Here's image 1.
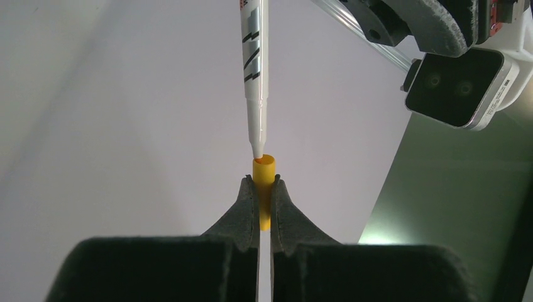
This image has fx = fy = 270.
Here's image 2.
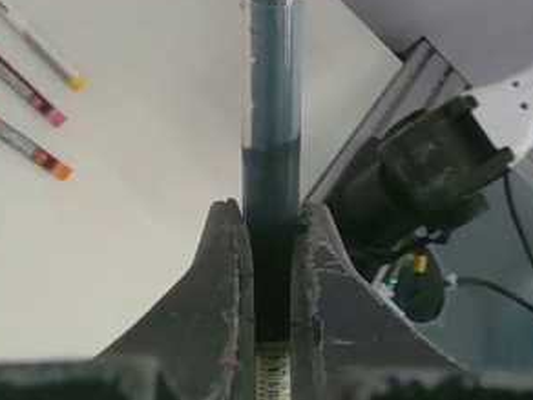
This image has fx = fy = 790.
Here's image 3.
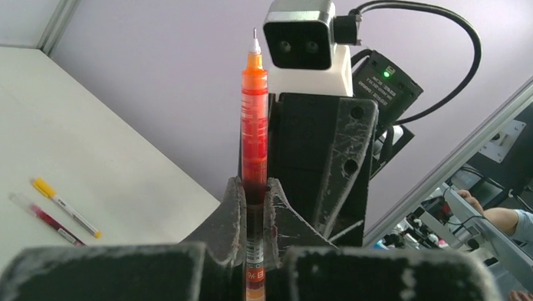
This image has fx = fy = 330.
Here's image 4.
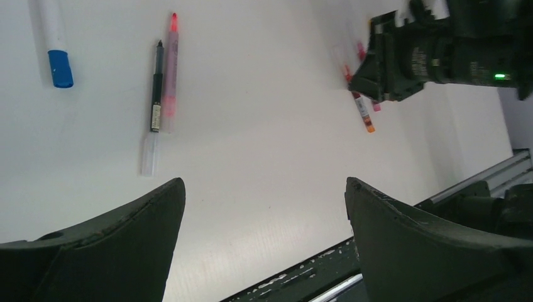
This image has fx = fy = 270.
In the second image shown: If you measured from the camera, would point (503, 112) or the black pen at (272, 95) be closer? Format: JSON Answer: {"value": "black pen at (272, 95)"}
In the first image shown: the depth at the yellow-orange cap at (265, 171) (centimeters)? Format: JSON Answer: {"value_cm": 12.5}
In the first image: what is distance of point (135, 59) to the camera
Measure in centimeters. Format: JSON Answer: {"value_cm": 68.1}
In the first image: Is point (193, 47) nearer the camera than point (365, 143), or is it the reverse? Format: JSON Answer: {"value": "point (193, 47)"}
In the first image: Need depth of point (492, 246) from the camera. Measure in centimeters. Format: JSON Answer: {"value_cm": 125.6}
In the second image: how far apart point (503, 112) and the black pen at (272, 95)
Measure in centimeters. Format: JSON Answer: {"value_cm": 46.4}
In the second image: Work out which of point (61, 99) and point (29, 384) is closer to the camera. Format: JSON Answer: {"value": "point (29, 384)"}
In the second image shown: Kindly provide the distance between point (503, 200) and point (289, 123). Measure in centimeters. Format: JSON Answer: {"value_cm": 74.8}
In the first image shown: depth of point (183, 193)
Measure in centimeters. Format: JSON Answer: {"value_cm": 72.3}
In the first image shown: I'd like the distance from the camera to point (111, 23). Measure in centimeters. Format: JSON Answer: {"value_cm": 66.0}
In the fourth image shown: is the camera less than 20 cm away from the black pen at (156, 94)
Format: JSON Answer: {"value": false}
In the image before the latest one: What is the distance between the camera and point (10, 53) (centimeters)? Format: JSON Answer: {"value_cm": 77.3}
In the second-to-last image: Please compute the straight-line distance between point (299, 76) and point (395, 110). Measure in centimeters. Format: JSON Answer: {"value_cm": 9.6}
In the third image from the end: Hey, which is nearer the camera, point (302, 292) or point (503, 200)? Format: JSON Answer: {"value": "point (302, 292)"}
